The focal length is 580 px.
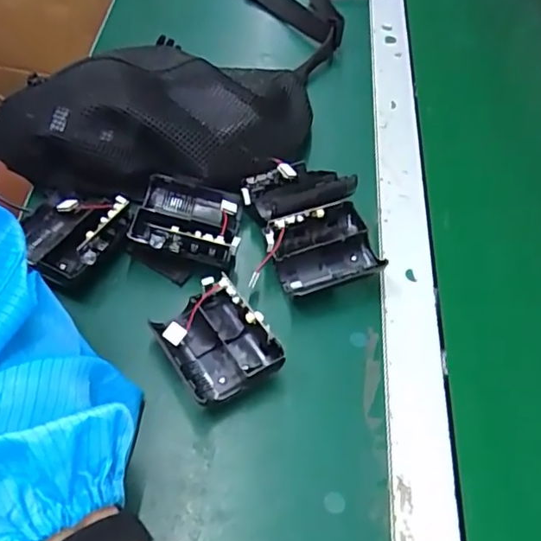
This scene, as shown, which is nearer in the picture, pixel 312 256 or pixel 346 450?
pixel 346 450

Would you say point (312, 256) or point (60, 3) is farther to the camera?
point (60, 3)

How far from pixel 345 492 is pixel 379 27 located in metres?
0.53

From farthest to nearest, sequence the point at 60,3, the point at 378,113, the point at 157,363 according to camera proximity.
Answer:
1. the point at 60,3
2. the point at 378,113
3. the point at 157,363

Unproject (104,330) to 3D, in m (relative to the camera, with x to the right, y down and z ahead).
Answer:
(-0.122, 0.044, 0.421)

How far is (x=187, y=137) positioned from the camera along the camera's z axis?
0.46m

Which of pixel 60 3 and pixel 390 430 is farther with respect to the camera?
pixel 60 3

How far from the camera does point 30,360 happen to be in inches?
11.93

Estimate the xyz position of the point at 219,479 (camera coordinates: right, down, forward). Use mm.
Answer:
(-32, 132, 362)

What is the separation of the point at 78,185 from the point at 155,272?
10.7 cm

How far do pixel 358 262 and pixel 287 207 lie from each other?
7.1 cm

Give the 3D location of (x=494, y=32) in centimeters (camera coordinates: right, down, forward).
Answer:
(51.5, -54.7, 133.7)

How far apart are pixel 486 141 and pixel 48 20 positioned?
116.6 centimetres

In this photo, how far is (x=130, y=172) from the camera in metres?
0.47

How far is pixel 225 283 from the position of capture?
1.320 ft

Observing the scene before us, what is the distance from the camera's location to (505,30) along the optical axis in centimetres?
131.6

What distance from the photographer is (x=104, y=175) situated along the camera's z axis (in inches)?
18.48

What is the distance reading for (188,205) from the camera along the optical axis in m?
0.47

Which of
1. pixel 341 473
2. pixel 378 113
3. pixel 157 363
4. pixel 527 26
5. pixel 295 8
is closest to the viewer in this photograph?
pixel 341 473

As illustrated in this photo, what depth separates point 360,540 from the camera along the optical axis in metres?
0.35

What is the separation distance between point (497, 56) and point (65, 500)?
142.6cm

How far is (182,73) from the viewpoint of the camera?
19.33 inches
